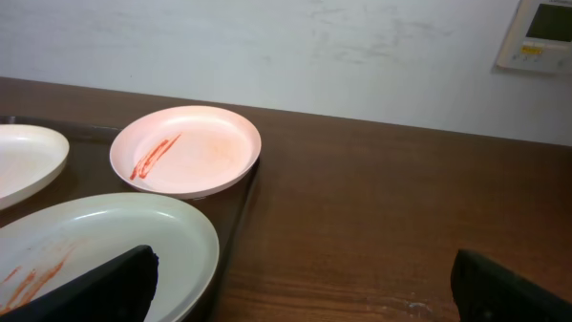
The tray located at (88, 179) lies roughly 39.7 centimetres from the fingertips.
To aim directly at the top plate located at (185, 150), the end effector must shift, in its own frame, down.
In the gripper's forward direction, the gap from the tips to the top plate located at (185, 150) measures 33.0 centimetres.
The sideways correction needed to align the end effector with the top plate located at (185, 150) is 17.0 centimetres to the left.
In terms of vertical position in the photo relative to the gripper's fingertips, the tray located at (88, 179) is further up.
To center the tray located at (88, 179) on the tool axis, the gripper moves 27.2 centimetres to the left and 12.4 centimetres down.
